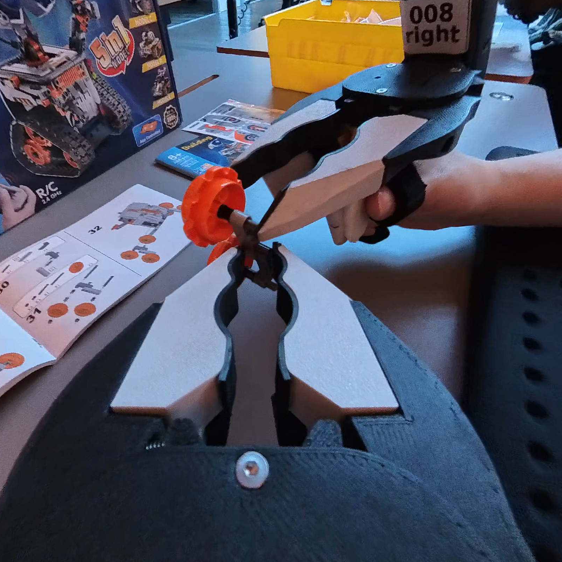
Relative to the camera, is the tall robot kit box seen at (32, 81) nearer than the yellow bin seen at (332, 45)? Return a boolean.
True
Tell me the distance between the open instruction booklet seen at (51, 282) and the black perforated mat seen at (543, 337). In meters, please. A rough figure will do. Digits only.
0.36
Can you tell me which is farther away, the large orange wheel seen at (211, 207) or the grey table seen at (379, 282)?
grey table
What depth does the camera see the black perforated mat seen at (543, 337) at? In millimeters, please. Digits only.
190
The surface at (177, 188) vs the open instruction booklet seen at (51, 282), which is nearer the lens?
open instruction booklet seen at (51, 282)
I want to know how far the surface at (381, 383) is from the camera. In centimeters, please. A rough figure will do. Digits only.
7
